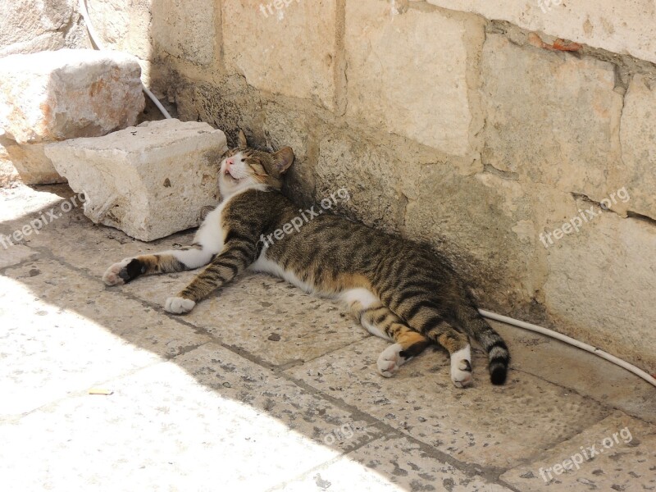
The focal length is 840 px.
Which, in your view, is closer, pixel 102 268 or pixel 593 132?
pixel 593 132

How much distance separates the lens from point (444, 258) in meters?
4.32

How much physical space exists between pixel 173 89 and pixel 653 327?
3.63 metres

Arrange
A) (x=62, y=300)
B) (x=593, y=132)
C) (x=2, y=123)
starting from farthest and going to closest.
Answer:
(x=2, y=123)
(x=62, y=300)
(x=593, y=132)

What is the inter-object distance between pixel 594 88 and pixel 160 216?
265cm

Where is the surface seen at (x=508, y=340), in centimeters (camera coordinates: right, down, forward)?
(87, 45, 401)

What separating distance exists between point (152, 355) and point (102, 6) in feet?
10.5

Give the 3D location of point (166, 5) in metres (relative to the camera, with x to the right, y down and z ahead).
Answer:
(-1.08, -1.61, 5.60)

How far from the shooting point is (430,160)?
13.9 feet

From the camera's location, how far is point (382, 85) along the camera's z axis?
4336mm

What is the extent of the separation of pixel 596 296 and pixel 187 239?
2503mm

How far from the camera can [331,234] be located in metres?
4.57

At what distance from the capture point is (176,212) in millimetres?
5090

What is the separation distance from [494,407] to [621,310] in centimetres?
71

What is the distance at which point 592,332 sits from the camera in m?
3.80

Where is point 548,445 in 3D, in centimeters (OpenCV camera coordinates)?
(85, 77, 324)

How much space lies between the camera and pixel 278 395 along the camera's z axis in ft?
11.6

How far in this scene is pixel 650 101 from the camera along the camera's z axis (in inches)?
130

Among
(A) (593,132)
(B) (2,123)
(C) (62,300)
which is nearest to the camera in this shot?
(A) (593,132)

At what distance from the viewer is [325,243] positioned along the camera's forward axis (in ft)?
14.9

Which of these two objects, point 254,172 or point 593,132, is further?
point 254,172

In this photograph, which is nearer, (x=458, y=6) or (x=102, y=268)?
(x=458, y=6)

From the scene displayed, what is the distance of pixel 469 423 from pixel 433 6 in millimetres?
1951
